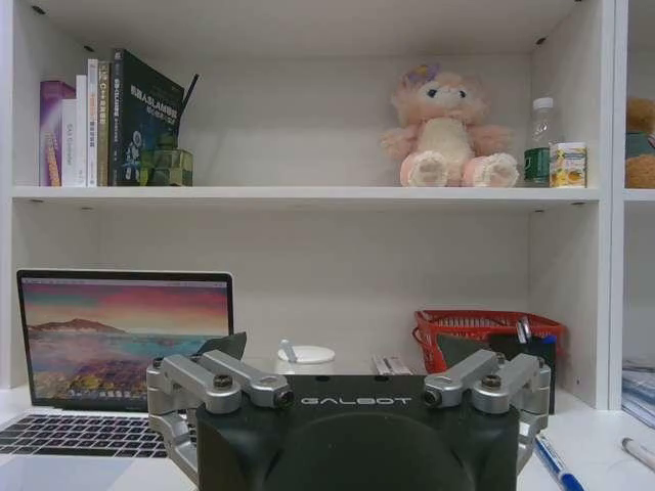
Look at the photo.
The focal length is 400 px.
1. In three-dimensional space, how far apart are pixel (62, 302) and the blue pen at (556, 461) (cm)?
About 65.1 cm, straight-line.
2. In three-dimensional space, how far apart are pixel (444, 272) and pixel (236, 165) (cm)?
About 51.6 cm, straight-line.
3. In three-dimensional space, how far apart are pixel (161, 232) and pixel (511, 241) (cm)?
About 77.4 cm, straight-line.
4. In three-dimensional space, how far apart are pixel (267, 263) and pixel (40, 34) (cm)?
About 60.8 cm, straight-line.
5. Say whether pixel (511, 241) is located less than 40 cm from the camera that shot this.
No.
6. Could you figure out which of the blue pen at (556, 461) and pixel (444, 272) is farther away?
Probably pixel (444, 272).
